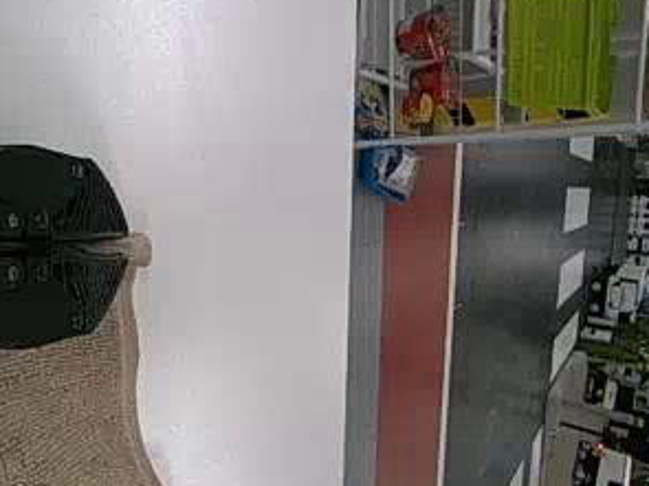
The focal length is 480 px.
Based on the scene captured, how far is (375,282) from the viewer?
2.203m

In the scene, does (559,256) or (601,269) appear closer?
(559,256)

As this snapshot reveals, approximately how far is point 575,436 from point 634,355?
154.1 centimetres

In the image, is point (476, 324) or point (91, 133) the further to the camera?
point (476, 324)

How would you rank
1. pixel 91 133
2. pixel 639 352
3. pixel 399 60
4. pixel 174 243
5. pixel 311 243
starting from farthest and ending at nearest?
1. pixel 639 352
2. pixel 399 60
3. pixel 311 243
4. pixel 174 243
5. pixel 91 133

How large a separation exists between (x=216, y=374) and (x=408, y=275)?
228.8cm

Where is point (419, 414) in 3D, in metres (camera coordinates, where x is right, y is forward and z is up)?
(0.543, 2.812, -0.999)

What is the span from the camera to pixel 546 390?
5859mm

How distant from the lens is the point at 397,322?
246.0cm

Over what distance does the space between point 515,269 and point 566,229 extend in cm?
232.3

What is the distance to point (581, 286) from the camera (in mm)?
7559

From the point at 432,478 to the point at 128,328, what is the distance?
3255mm

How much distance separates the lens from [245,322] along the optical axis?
0.275 m

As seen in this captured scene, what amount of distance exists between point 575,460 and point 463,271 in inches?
263.47

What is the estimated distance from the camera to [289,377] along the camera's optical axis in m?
0.314

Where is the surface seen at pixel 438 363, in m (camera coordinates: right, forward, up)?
(0.690, 2.967, -0.740)

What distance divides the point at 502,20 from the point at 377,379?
5.529 feet

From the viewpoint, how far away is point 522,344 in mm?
4638

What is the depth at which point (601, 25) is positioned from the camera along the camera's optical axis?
42.64 inches

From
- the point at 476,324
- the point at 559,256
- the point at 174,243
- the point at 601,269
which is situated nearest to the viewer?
the point at 174,243

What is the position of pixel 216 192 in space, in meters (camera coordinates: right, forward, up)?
(-0.057, 0.248, 0.027)

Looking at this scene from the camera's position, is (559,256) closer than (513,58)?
No

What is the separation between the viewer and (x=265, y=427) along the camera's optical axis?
0.978 feet
